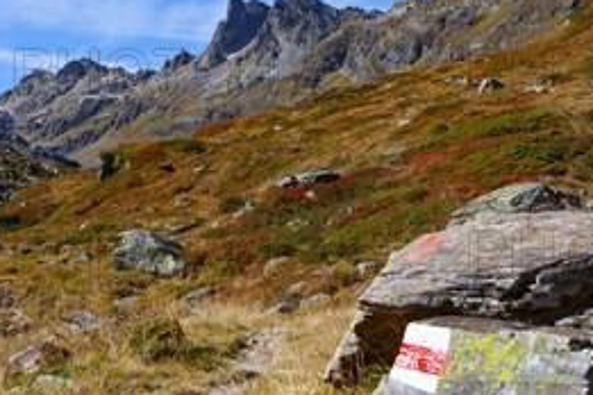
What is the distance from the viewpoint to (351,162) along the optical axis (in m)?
41.7

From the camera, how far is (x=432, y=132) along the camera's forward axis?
41159mm

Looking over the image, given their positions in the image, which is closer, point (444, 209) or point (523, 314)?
point (523, 314)

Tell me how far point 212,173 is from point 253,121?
58.4 ft

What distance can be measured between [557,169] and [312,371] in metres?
21.2

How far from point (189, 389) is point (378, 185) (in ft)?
78.1

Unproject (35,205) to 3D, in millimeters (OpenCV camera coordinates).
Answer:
(-19057, 584, 59423)

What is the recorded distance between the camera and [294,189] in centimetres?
3761

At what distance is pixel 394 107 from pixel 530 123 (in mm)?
21782

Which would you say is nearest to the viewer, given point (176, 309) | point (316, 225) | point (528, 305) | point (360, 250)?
point (528, 305)

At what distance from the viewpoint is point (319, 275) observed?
23.1 meters

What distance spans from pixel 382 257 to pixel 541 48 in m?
62.4

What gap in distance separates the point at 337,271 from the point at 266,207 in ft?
46.0

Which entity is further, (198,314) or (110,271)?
(110,271)

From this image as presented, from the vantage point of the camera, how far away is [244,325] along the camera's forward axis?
50.8ft

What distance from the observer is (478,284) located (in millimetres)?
7474

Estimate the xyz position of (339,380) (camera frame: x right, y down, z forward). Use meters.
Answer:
(0.40, 1.75, 8.21)

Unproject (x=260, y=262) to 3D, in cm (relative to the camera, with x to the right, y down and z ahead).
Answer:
(-126, 215, 2816)

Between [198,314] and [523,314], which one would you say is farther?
[198,314]

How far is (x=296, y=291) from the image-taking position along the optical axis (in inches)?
867

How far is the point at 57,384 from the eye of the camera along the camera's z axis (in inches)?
378

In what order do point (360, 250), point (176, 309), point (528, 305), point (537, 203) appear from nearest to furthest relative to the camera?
point (528, 305) < point (176, 309) < point (537, 203) < point (360, 250)

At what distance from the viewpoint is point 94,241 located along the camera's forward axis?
40602mm
